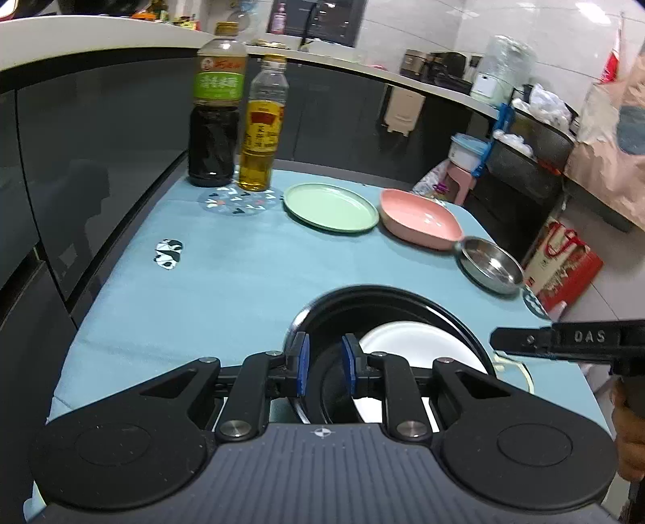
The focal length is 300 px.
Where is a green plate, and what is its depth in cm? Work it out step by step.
Position in the image: (331, 208)
Edges: (283, 197), (378, 221)
Apparent size = √((378 − 283)² + (221 − 197)²) = 98 px
Physical size ≈ 14.6 cm
Depth = focal length × physical size ÷ apparent size = 300 × 14.6 ÷ 98 = 44.7 cm
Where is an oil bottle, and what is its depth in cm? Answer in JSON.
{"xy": [262, 133], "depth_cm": 39.9}
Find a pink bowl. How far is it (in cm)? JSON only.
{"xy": [419, 220], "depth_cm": 49.9}
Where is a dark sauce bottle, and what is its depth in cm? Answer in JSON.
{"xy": [214, 121], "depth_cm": 37.8}
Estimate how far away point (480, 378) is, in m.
0.080
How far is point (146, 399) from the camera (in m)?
0.064
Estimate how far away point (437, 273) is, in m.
0.389
